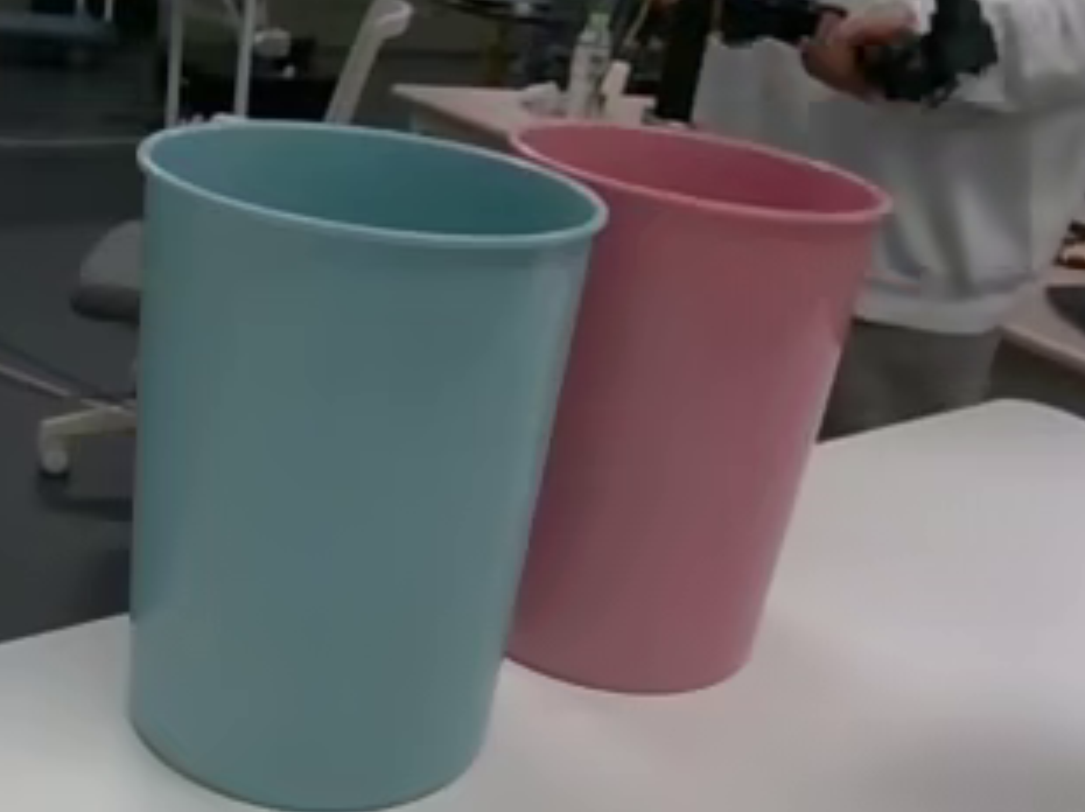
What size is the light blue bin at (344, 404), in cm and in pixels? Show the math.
Physical size ≈ 24.4 cm
Opposite edges: (358, 811), (375, 129)
Size in the image = √((375 - 358)² + (811 - 129)²) = 682 px
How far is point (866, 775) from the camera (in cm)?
53.7
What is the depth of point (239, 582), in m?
0.43
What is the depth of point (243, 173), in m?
0.49
